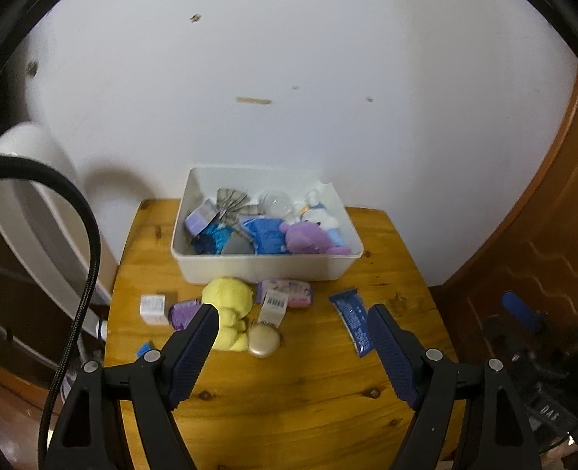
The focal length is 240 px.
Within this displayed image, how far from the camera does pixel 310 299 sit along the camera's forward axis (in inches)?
14.13

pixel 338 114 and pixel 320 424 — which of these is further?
pixel 338 114

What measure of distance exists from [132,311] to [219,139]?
1.091 ft

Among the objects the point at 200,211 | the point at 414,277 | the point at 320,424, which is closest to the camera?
the point at 320,424

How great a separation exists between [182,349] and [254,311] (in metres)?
0.281

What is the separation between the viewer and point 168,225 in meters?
0.422

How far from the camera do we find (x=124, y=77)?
257 mm

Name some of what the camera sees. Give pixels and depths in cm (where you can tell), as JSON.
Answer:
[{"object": "white plush toy", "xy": [318, 215], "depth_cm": 44.7}, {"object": "small lavender box", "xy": [200, 218], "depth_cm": 35.8}, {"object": "barcode label", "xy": [273, 307], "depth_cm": 29.7}, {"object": "clear plastic dome", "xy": [277, 204]}, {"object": "purple plush toy", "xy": [309, 238], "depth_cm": 35.0}, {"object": "yellow plush toy", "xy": [228, 307], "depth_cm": 29.1}]

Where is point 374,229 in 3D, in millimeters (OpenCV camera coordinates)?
(209, -15, 552)

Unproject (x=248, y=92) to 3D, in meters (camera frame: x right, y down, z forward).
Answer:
(-0.068, -0.240, 0.340)

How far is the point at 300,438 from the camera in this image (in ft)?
0.746

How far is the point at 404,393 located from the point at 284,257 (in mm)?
269

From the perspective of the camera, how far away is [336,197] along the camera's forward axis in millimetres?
458

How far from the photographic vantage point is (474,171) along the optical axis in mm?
542

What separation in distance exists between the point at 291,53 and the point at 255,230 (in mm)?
311

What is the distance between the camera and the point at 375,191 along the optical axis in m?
0.557

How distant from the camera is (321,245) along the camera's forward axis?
354 millimetres
